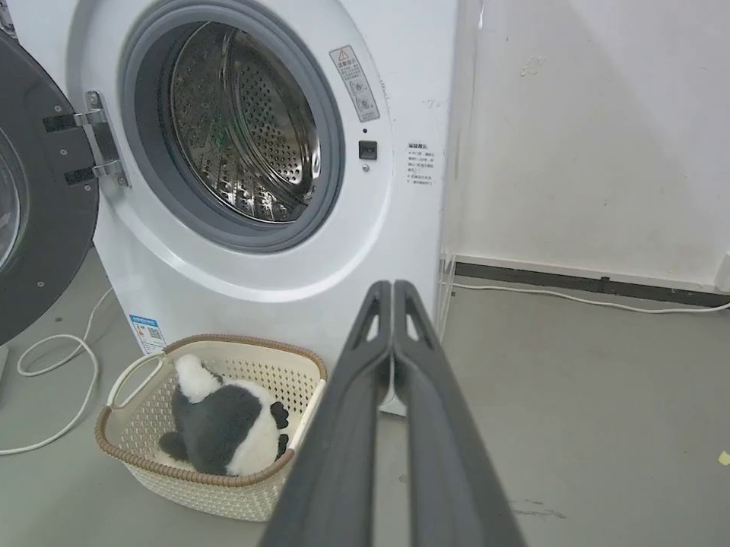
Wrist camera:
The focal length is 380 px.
[request] how far apart the spot at pixel (4, 173) and the spot at pixel (623, 379)
Report lengths in centimetres.
[reply] 107.1
[request] Camera distance of the spot at pixel (623, 379)? Report lengths in centimetres.
[reply] 73.1
[request] depth from camera for the spot at pixel (530, 255)
Report lengths in centimetres.
[reply] 98.3
[request] is the camera less than 30 centimeters away from the spot at pixel (4, 173)
(yes/no)
[reply] No
[request] I'd like the distance from the camera to the spot at pixel (122, 509). Report lengths in centimetres.
[reply] 56.7
[request] Please report the distance between the lens and the spot at pixel (495, 64). Report lengths in centimetres.
[reply] 79.0
[request] Seen from the camera, which is farther off, the spot at pixel (516, 428) or the spot at pixel (449, 130)?
[reply] spot at pixel (516, 428)
[request] Compute the norm of the vector from the spot at pixel (516, 428) to the spot at pixel (530, 255). Report lengths in centimetres.
[reply] 49.5
